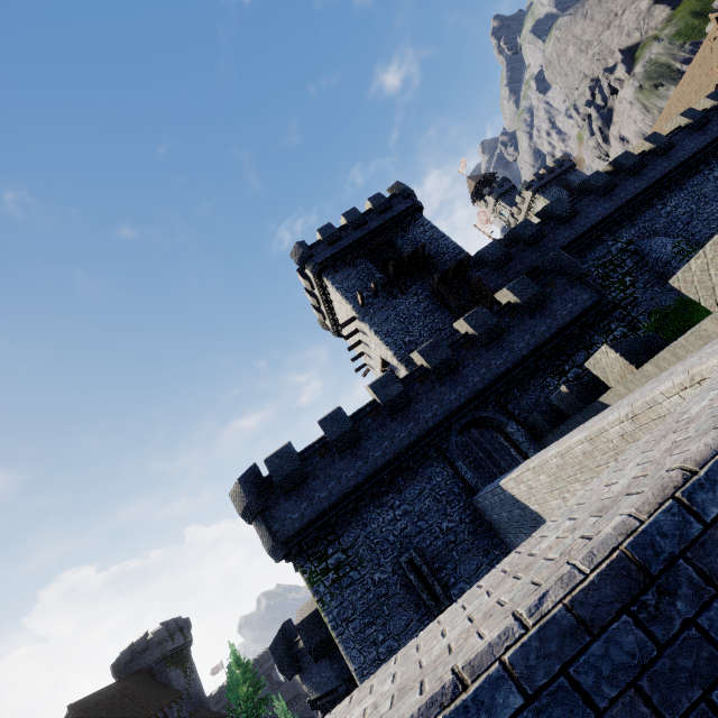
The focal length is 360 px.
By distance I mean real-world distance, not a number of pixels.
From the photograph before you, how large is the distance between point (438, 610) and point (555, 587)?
15637 mm

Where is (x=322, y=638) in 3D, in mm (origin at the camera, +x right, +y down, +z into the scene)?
(-1711, 13133, 16844)

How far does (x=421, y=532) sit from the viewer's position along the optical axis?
15344 millimetres

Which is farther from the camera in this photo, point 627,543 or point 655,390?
point 655,390

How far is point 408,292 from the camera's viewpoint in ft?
86.6

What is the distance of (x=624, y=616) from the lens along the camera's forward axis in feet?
3.84

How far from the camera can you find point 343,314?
98.1 ft

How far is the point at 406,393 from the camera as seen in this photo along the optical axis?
56.5 ft

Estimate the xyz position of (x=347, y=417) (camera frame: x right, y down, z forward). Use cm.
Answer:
(-56, 278, 1692)

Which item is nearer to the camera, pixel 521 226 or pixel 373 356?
pixel 521 226

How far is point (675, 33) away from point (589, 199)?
78.8 m

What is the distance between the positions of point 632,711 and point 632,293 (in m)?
26.9

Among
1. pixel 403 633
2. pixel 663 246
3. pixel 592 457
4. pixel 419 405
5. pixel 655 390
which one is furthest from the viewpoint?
pixel 663 246

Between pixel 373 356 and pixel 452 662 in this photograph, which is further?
pixel 373 356

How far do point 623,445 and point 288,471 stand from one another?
13.8m

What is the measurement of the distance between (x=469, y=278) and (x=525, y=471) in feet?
60.4

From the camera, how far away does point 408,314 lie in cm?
2555

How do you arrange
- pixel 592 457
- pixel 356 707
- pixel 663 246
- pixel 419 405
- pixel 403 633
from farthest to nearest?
pixel 663 246 > pixel 419 405 > pixel 403 633 > pixel 592 457 > pixel 356 707

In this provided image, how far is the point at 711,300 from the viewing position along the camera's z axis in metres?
6.87

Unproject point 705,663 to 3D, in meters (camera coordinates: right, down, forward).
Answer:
(1.06, 0.93, 1.10)

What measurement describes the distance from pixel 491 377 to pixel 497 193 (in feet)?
244

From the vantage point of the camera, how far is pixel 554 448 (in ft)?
21.9

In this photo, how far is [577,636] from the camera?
1.17m
